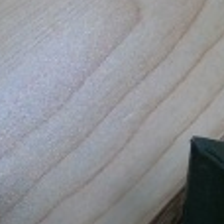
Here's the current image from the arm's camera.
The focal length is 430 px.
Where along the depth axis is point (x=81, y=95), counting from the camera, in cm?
It's roughly 12.8 centimetres from the lens.

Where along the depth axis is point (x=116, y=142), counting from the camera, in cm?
It's roughly 12.3 centimetres from the lens.

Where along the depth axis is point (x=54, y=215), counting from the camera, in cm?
It's roughly 10.9 centimetres from the lens.

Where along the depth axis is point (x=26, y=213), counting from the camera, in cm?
It's roughly 10.8 centimetres from the lens.

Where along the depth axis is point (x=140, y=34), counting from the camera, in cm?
It's roughly 14.2 centimetres from the lens.

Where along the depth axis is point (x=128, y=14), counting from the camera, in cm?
It's roughly 14.5 centimetres from the lens.

